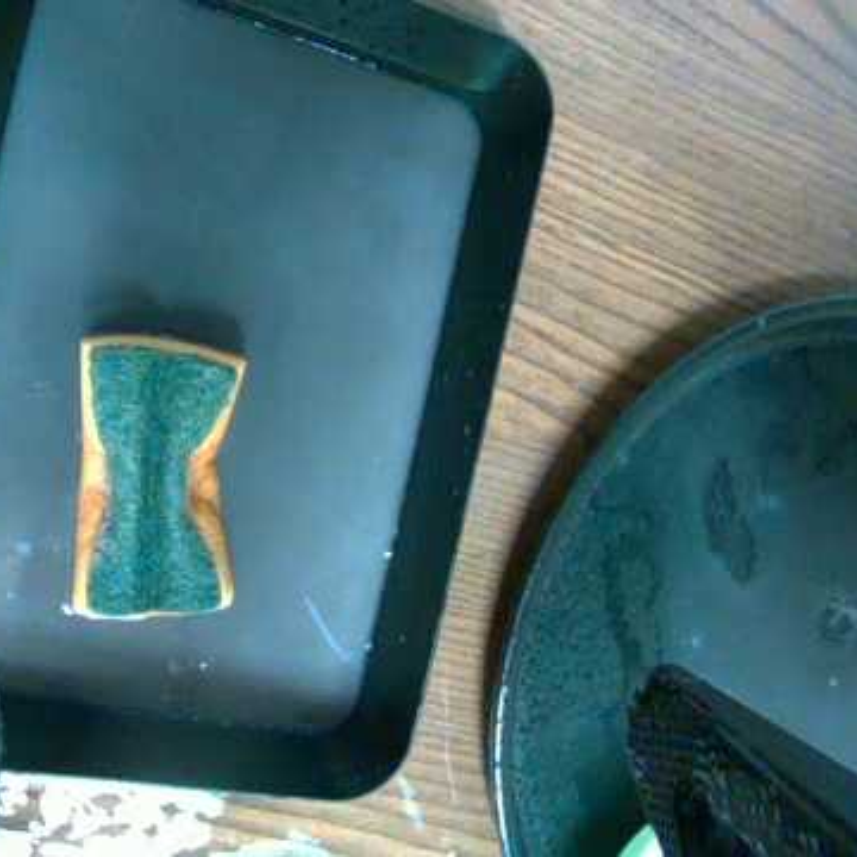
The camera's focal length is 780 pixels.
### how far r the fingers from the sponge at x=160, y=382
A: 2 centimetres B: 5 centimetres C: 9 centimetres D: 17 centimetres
D: 17 centimetres

